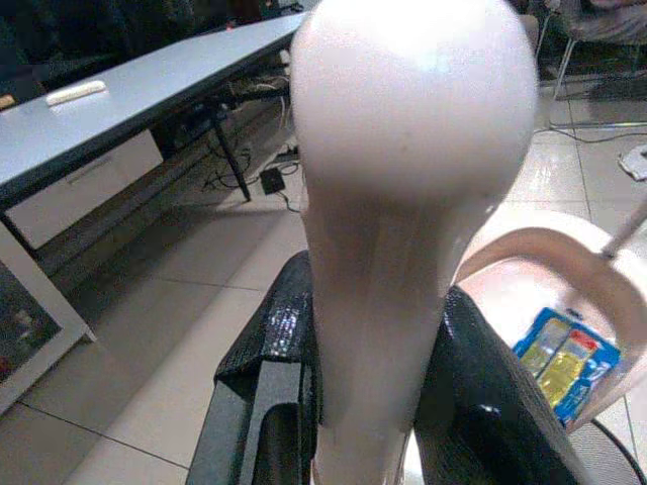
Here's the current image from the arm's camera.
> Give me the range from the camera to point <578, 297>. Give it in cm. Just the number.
54.5
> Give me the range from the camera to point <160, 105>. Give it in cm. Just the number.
63.3
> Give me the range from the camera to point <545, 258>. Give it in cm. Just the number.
56.3
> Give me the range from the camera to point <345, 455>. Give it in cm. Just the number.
8.1
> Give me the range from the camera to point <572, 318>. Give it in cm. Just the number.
53.8
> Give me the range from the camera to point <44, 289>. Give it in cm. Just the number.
110.2
